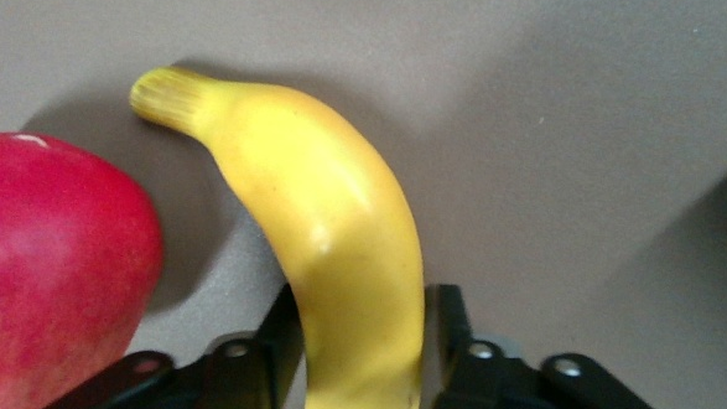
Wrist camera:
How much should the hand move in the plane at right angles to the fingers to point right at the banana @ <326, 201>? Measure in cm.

0.8 cm left, 5.1 cm up

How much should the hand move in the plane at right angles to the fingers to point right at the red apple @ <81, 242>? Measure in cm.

6.3 cm left, 4.5 cm up

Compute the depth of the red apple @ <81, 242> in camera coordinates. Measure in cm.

11.0 cm

